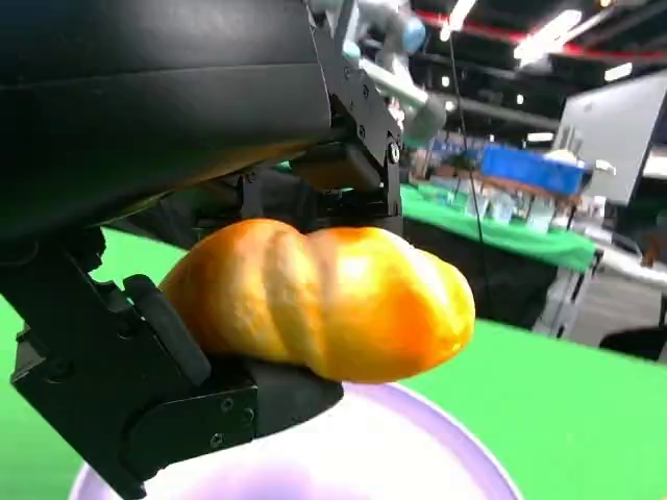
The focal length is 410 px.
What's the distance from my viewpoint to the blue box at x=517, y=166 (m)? 0.976 metres
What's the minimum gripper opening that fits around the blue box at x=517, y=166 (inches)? 2.7 inches
